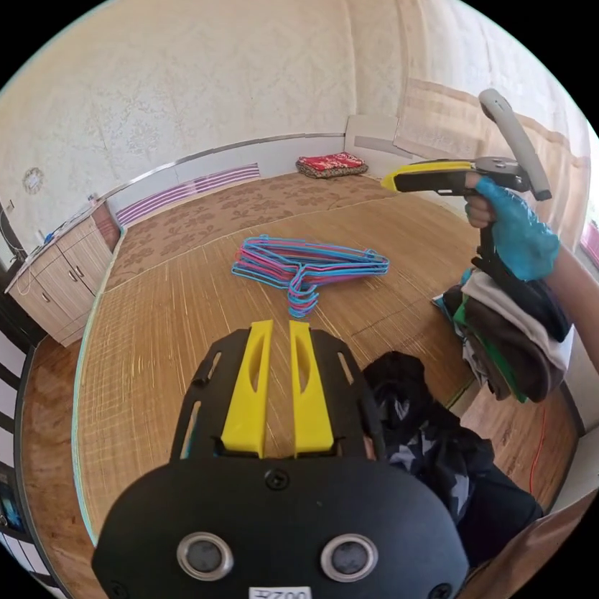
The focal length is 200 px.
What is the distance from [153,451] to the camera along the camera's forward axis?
0.365 metres

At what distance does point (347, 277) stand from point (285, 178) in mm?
1869

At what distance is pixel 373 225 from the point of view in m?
1.193

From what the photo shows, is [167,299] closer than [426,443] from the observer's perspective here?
No

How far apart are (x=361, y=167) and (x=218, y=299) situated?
2335 mm

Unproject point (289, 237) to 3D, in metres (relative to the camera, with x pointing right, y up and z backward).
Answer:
(-0.052, 0.332, -1.061)

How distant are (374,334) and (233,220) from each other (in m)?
1.189

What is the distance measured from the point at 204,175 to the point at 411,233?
2044mm

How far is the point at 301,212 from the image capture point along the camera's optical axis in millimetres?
1351

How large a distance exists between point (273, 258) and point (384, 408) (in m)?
0.640

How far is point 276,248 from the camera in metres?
0.823

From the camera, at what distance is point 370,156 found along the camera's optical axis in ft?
6.760

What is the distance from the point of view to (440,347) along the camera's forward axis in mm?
583

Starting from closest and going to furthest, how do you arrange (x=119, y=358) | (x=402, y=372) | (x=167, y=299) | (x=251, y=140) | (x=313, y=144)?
(x=402, y=372) → (x=119, y=358) → (x=167, y=299) → (x=251, y=140) → (x=313, y=144)

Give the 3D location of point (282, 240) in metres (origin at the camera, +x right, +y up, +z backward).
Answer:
(-0.070, 0.256, -0.858)

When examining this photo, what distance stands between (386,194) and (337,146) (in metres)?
1.291

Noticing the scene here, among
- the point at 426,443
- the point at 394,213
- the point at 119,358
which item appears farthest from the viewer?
the point at 394,213

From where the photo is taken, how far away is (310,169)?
6.664 ft

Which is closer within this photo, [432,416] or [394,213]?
[432,416]

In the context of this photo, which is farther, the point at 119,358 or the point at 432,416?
the point at 119,358

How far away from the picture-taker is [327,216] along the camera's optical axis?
1283mm

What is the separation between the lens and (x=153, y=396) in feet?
1.600

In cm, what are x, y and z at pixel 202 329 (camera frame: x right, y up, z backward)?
(-35.2, -10.3, -67.5)
